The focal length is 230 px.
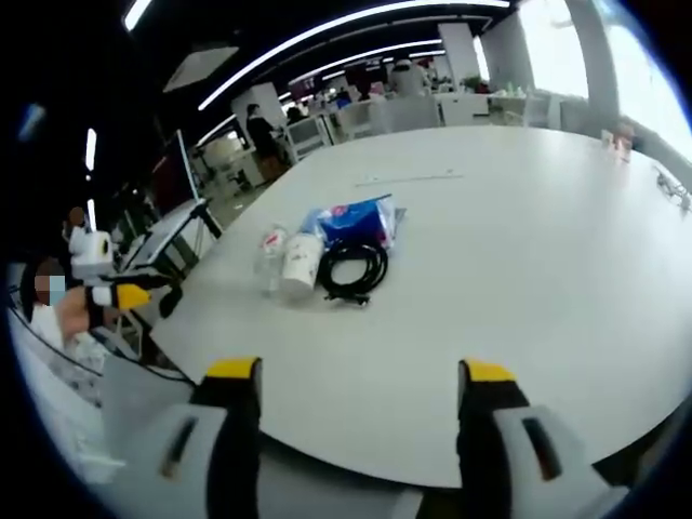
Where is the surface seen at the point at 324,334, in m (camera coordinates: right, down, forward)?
(-0.041, 0.094, 0.281)

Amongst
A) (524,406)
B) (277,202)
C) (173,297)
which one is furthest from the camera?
(277,202)

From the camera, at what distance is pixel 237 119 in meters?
4.58

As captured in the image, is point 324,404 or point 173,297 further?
point 173,297

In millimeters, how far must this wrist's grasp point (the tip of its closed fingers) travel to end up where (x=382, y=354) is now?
122

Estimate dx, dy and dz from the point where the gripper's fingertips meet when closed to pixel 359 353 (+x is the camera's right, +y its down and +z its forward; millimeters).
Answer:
(-8, 50, 121)

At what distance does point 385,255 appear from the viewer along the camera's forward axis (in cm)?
33.2

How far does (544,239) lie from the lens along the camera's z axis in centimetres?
26.9

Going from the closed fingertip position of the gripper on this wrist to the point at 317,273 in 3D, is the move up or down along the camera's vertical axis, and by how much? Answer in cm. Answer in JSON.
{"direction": "up", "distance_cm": 3.9}

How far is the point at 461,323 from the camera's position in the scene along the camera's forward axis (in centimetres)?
23.3

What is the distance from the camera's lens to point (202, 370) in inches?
11.16

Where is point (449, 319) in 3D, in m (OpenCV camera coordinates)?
(0.108, 0.067, 0.243)

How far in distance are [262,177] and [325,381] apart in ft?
14.43

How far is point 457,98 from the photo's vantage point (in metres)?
2.17

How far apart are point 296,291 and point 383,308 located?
0.13 m

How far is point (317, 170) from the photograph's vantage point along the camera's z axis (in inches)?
33.00

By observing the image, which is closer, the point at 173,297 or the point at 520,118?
the point at 173,297

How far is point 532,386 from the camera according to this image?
14.9 cm

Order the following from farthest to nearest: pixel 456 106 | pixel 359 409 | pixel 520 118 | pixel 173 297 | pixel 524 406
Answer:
1. pixel 456 106
2. pixel 520 118
3. pixel 173 297
4. pixel 359 409
5. pixel 524 406

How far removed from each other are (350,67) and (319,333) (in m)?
3.61

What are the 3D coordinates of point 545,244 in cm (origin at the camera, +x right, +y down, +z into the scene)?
(29.4, -2.7, 26.2)

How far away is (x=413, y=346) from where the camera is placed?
234mm

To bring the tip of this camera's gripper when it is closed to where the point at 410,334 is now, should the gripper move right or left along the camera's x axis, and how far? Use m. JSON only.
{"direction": "right", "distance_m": 0.050}

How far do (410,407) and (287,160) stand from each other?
3.88 metres

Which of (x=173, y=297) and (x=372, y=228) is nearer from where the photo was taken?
(x=372, y=228)

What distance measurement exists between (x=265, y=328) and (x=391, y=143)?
2.781 feet

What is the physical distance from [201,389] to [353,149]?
1.02 metres
